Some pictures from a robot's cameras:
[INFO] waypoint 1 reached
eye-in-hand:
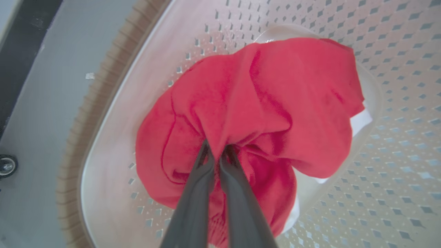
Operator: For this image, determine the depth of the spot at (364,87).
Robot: About 15.4 centimeters from the camera.
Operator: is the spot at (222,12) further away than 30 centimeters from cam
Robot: no
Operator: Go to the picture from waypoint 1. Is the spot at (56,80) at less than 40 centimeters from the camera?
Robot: yes
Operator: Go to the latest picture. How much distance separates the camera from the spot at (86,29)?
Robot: 25.1 centimeters from the camera.
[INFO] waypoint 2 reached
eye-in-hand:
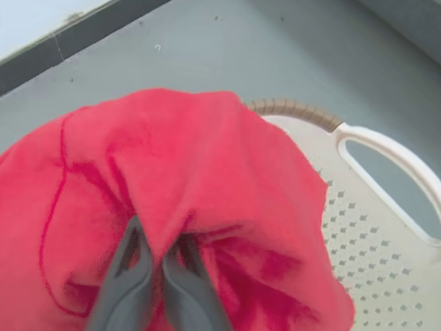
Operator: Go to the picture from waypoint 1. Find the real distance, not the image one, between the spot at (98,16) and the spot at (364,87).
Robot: 36.2 centimeters or so.
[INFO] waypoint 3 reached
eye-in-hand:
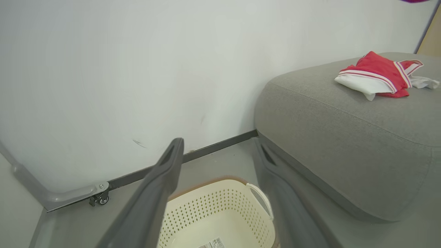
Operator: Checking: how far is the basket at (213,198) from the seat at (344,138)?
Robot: Somewhere around 39.4 centimeters.
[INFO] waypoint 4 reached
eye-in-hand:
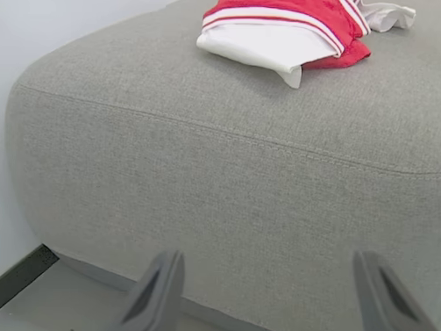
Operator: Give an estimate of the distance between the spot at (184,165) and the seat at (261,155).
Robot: roughly 7.7 centimeters
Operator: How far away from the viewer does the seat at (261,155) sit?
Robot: Looks like 38.0 centimeters.
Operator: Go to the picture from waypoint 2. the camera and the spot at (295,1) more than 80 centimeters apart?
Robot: no
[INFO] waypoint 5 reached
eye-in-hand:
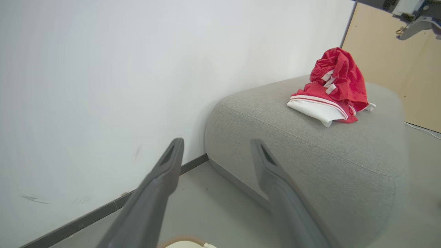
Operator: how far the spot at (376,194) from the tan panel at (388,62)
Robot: Around 181.4 centimeters, point to point.
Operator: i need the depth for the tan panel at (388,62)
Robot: The tan panel at (388,62) sits about 146.3 centimeters away.
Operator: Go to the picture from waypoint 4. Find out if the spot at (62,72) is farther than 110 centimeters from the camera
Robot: no
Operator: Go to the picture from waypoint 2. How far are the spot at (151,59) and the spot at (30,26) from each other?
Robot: Just about 16.2 centimeters.
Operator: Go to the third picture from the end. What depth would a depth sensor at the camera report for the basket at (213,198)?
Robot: About 50.7 centimeters from the camera.
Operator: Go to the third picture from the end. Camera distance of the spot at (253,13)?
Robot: Depth: 57.2 centimeters.
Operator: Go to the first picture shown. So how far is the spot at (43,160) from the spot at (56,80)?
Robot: Best guess: 13.0 centimeters.
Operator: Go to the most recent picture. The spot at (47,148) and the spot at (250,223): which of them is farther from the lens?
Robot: The spot at (250,223) sits farther back.
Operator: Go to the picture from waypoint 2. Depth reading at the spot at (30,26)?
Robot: Approximately 39.9 centimeters.
